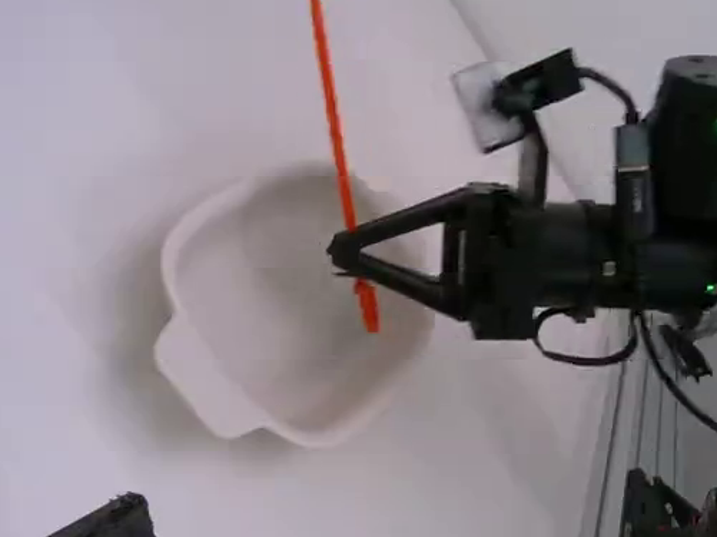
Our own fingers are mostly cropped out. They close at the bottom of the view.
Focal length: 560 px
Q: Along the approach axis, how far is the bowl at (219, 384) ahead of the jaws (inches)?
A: Estimated 5.6in.
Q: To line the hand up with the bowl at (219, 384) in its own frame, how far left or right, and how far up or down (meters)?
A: Go 0.093m left and 0.065m down.
